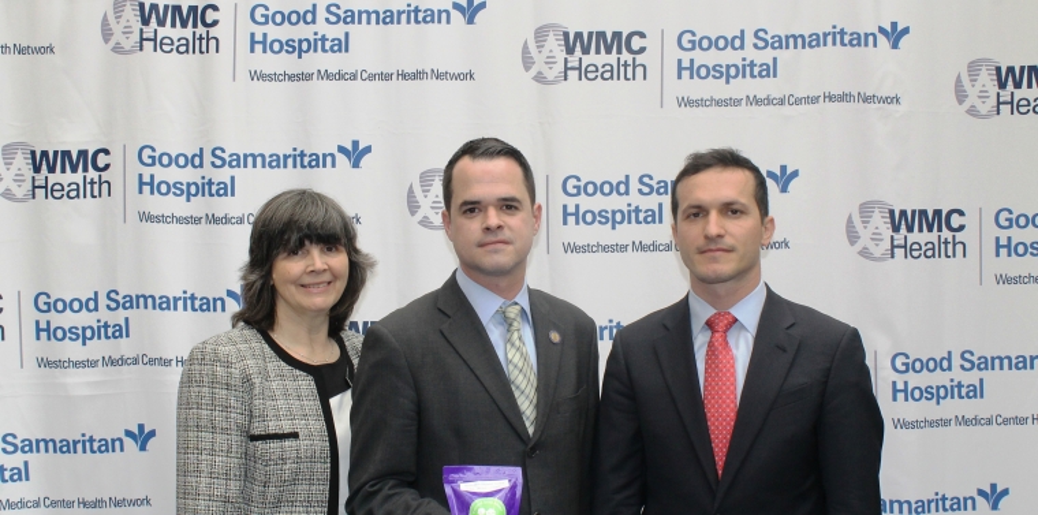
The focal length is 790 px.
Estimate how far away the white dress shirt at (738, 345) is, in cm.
231.4
